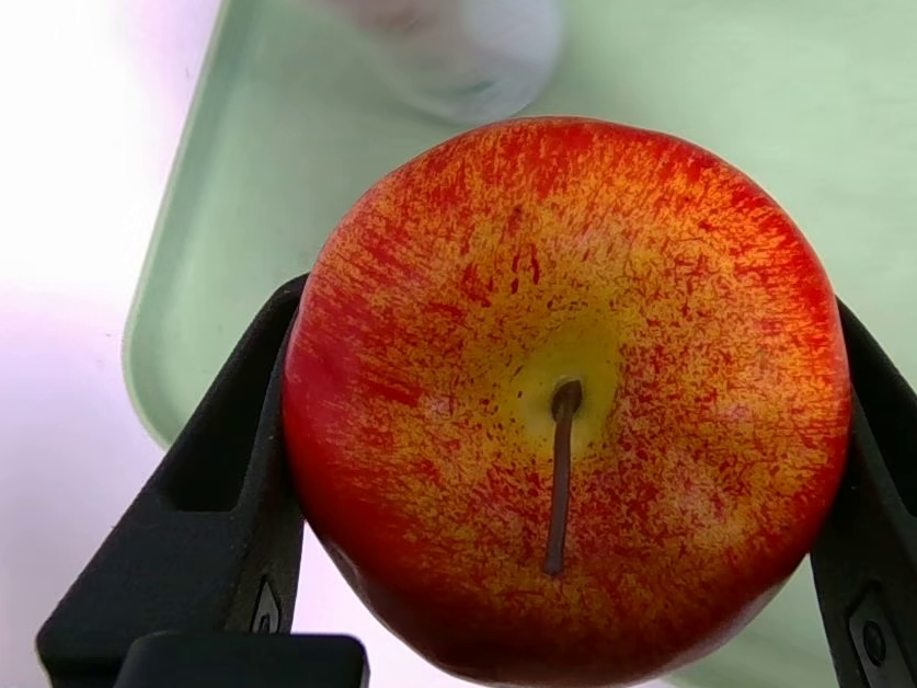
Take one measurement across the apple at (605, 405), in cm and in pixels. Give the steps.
True span ≈ 7.1 cm
Edges: (282, 405), (850, 405)
Apparent span = 850 - 282 = 568 px
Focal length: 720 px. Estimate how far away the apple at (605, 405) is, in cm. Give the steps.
Depth = focal length · true span / apparent span = 720 · 7.1 / 568 = 9.0 cm
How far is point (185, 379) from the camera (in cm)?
22.6
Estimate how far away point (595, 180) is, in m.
0.085
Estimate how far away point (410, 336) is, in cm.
8.4
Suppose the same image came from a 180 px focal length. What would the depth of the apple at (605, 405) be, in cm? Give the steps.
Depth = focal length · true span / apparent span = 180 · 7.1 / 568 = 2.2 cm
